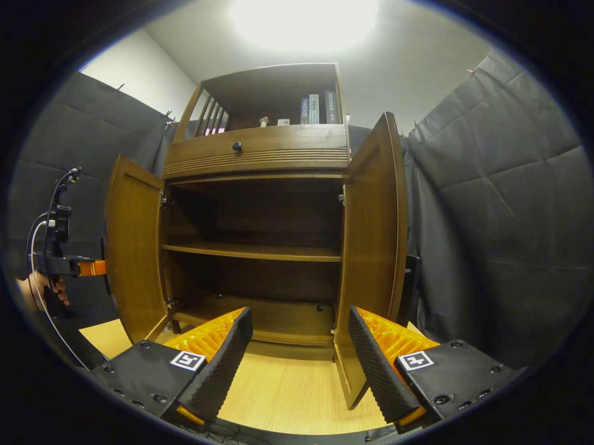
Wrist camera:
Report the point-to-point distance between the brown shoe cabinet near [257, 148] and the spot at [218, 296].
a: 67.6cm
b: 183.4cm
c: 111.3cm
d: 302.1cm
a
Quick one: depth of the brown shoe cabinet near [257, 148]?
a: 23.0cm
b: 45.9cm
b
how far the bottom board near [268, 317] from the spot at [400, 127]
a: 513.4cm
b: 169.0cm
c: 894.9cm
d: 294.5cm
b
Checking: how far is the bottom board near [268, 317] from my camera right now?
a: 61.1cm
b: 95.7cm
a
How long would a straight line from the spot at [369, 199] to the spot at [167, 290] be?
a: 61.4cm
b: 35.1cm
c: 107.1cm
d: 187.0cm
a
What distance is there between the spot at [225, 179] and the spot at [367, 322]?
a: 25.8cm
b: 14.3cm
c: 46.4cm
c
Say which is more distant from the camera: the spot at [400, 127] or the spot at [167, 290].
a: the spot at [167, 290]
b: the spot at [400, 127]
b
